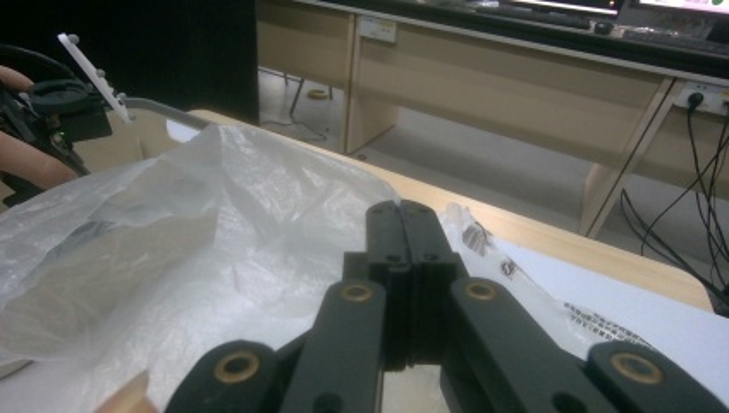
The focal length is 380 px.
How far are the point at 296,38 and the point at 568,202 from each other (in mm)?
1562

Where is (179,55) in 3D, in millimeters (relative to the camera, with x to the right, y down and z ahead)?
(-631, -517, 1272)

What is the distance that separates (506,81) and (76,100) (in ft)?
4.820

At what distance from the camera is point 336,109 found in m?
2.478

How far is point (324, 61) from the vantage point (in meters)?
1.785

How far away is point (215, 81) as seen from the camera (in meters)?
1.419

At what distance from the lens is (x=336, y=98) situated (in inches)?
103.83

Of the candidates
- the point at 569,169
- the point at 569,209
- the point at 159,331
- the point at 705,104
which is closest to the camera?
the point at 159,331

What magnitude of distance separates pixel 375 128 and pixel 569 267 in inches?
72.11

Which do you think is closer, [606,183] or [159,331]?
[159,331]

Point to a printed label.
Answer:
[600,324]

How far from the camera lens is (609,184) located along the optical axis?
1.489 m

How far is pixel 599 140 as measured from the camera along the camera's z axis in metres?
1.407

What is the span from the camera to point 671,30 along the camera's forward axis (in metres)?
1.378

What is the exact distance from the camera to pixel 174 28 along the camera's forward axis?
4.008 ft

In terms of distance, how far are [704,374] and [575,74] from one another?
1.286 metres

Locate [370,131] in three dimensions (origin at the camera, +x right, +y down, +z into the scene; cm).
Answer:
(3.7, -42.4, 211.0)

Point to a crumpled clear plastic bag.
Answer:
(171,233)

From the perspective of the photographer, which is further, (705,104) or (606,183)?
(606,183)
